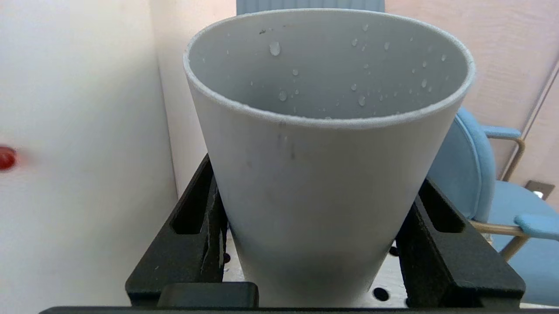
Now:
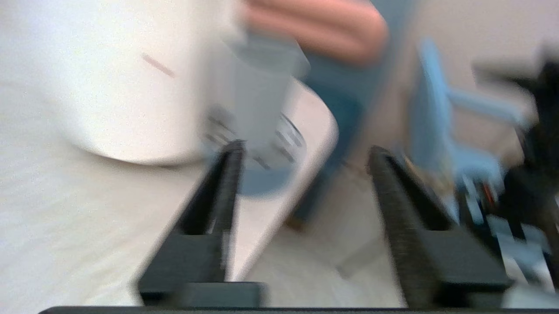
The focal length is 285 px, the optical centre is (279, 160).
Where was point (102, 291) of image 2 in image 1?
out of view
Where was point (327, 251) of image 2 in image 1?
out of view
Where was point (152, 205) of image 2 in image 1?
out of view
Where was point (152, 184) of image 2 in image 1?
out of view
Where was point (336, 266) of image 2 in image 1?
out of view
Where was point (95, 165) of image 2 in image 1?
out of view
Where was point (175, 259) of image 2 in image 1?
on the gripper
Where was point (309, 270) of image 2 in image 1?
out of view
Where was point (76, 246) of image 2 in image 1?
out of view
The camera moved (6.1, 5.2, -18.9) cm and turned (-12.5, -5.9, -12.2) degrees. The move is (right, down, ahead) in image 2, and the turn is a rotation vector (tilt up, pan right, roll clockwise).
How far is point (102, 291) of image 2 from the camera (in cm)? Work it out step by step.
In image 1: out of view, so can't triangulate
Estimated depth: about 23.4 cm
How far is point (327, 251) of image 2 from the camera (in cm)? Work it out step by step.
In image 1: out of view, so can't triangulate
Estimated depth: about 122.4 cm
